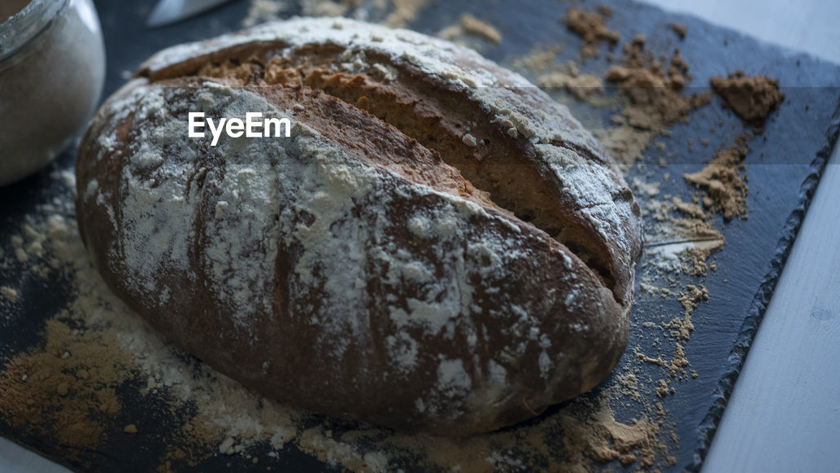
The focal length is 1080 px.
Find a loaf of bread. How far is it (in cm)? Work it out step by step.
Pixel: (364, 227)
Edges: (81, 148), (631, 298)
Span in pixels = sqrt((631 - 81)^2 + (298 - 148)^2) = 570 px
Real span: about 21.7 cm
Distance from the camera = focal length * real span / span in pixels = 1080 * 21.7 / 570 = 41.1 cm
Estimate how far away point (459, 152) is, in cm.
42.9
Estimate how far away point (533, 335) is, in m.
0.39
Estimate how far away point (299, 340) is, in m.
0.40
